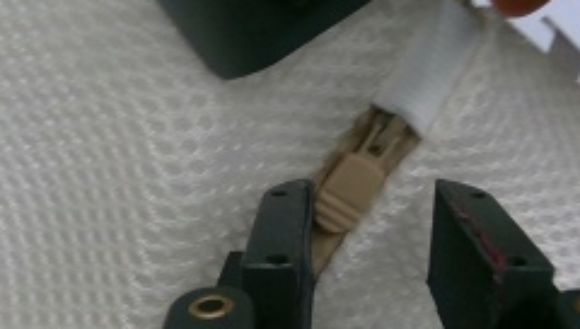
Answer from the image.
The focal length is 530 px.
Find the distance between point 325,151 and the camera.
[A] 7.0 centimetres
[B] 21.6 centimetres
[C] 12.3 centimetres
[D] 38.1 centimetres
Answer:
C
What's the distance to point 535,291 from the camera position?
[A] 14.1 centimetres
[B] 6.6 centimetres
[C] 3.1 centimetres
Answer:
B
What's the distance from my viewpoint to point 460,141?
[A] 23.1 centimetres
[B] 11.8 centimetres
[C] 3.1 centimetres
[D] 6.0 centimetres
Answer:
B
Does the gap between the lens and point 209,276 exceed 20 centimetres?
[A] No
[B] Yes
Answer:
A
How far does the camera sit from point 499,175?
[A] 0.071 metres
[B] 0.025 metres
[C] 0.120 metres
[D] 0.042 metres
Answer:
C
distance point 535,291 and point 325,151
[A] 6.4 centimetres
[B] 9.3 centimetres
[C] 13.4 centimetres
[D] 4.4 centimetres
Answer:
A
